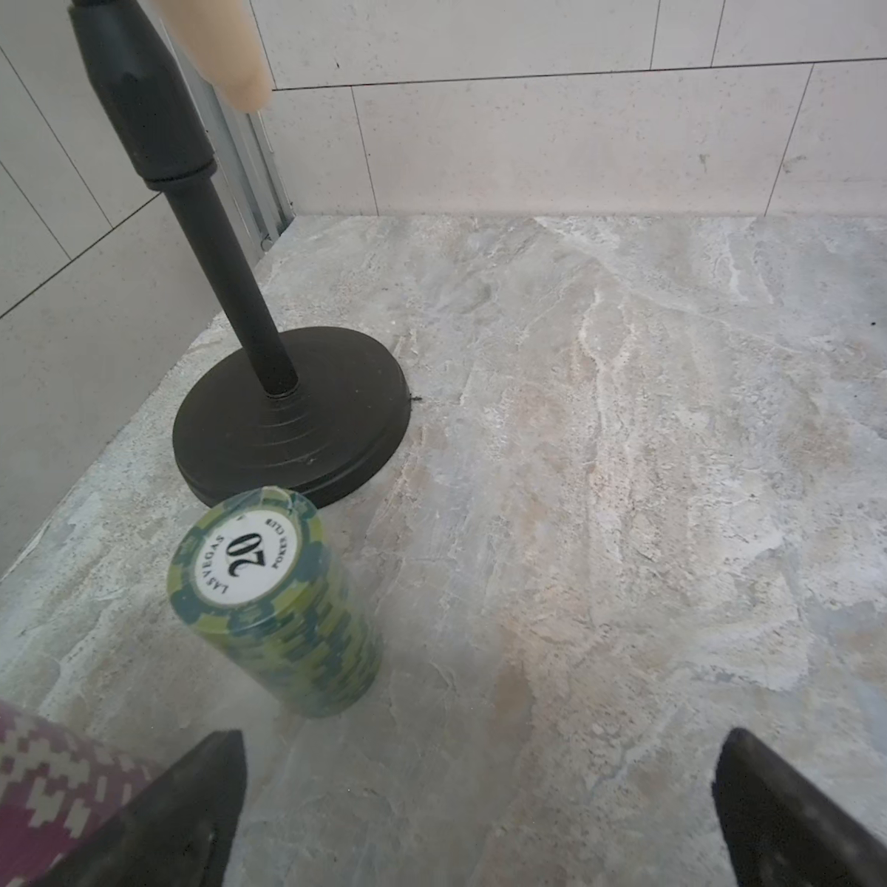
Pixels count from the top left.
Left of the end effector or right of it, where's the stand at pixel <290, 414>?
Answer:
Left.
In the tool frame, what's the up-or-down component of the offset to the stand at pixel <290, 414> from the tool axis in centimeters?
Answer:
0.5 cm up.
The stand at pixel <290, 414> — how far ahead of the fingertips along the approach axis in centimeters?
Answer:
~15.2 cm.
